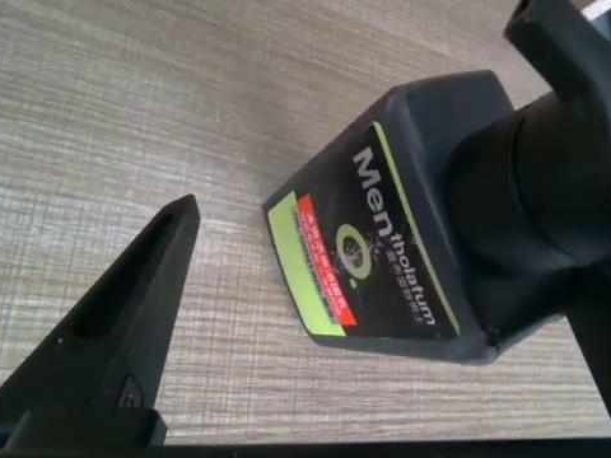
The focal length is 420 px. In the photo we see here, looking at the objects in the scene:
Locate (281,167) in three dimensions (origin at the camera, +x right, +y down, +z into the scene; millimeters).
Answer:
(-10, -27, 184)

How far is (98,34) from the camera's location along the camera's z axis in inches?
6.45

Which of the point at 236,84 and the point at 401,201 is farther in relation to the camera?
the point at 236,84

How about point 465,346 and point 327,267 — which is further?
point 327,267

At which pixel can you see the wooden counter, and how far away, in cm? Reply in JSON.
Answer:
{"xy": [75, 115], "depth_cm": 15.4}

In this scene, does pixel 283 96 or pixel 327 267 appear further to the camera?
pixel 283 96

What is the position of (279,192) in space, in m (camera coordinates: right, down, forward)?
(-0.010, -0.014, 0.158)

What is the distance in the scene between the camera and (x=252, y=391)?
15.7 centimetres

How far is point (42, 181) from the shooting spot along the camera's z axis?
5.72 inches

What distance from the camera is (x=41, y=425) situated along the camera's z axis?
6.1 cm

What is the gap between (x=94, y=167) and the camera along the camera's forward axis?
0.153m

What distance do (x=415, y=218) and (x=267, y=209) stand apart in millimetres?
82

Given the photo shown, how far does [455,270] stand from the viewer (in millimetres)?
95

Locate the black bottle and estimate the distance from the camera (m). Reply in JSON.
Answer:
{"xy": [410, 160], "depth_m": 0.097}

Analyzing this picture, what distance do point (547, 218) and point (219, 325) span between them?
11.9cm

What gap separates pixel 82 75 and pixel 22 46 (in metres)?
0.020

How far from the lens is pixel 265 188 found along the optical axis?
17.8cm

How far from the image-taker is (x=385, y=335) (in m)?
0.124

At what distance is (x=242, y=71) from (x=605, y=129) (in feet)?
0.502
